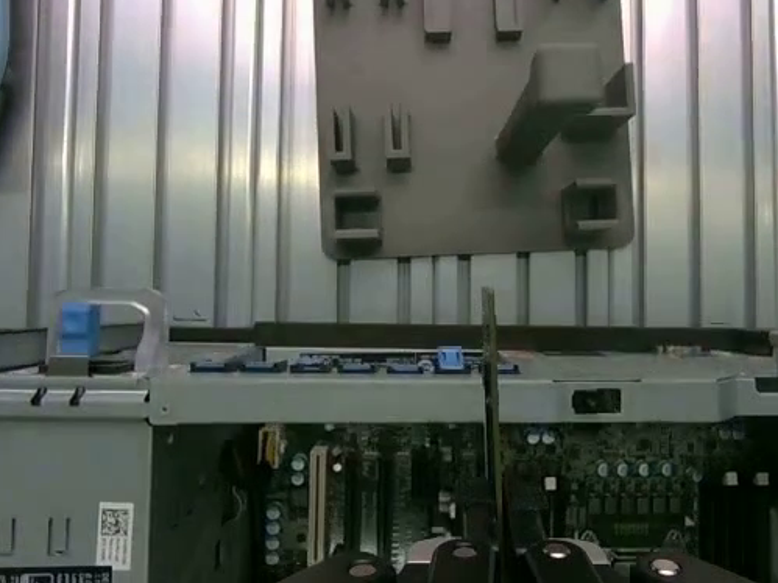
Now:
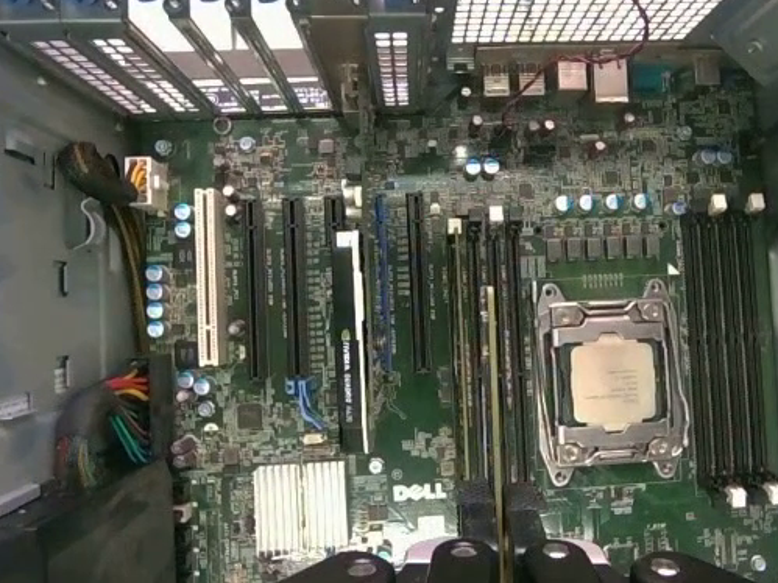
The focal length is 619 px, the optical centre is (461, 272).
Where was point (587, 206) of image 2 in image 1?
[623, 473]
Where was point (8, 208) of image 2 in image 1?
[198, 532]
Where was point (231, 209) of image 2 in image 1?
[338, 466]
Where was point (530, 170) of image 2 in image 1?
[579, 437]
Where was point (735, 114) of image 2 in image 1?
hidden
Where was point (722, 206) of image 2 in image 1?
[734, 483]
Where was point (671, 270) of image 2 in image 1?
[687, 521]
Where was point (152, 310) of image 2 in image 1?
[270, 542]
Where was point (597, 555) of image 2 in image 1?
on the gripper
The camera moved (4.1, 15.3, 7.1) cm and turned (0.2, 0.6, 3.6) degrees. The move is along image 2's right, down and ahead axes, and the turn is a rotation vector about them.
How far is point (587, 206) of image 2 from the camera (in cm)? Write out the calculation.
Same point in image 1: (623, 473)
Lens distortion: small
Without the rotation = (623, 473) rotated by (-0.2, -0.6, -3.6) degrees = (629, 464)
Parallax in y = 464 - 206 = 258 px
Pixels from centre = 464 - 272 = 192 px
Depth = (focal length * move down - pixels from centre * move ahead) / parallax = (619 * 15.3 - 192 * 7.1) / 258 = (9470.7 - 1363.2) / 258 = 8107.5 / 258 = 31.4 cm
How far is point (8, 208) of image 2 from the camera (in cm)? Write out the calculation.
Same point in image 1: (198, 532)
Lens distortion: small
Without the rotation = (198, 532) rotated by (-0.2, -0.6, -3.6) degrees = (207, 552)
Parallax in y = 552 - 208 = 344 px
Pixels from centre = 552 - 272 = 280 px
Depth = (focal length * move down - pixels from centre * move ahead) / parallax = (619 * 15.3 - 280 * 7.1) / 344 = (9470.7 - 1988) / 344 = 7482.7 / 344 = 21.8 cm
